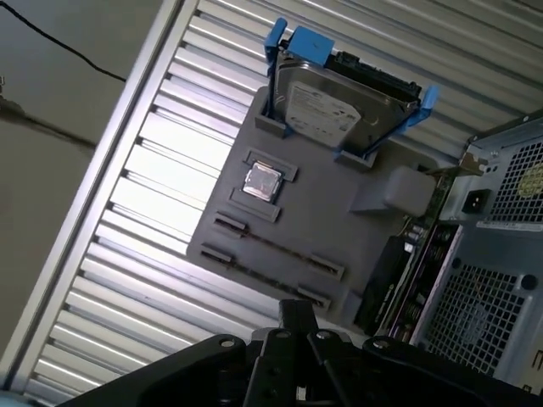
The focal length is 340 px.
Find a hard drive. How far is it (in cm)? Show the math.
Pixel: (344, 103)
Edge pixels: (275, 72), (396, 126)
Span in the image = sqrt((396 - 275)**2 + (126 - 72)**2) = 133 px
True span ~ 9.8 cm
Depth = focal length * true span / span in the image = 340 * 9.8 / 133 = 25.1 cm
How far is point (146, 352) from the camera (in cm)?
36.0
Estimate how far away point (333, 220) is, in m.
0.36
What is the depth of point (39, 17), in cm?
117.8
